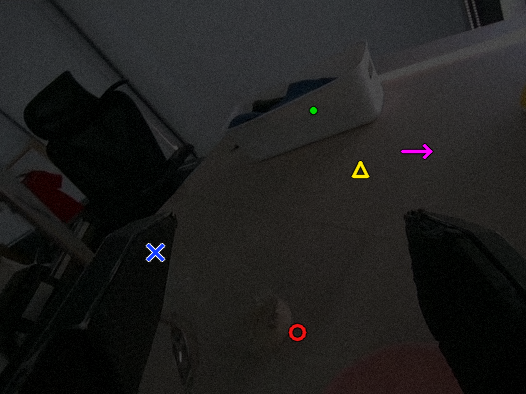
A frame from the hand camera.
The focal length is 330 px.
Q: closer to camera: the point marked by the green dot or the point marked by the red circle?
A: point marked by the red circle
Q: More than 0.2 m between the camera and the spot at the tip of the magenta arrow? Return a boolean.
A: true
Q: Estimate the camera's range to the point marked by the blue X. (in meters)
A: 0.083
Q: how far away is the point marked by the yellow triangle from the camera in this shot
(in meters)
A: 0.404
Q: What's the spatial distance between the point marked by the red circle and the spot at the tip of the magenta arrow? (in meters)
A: 0.236
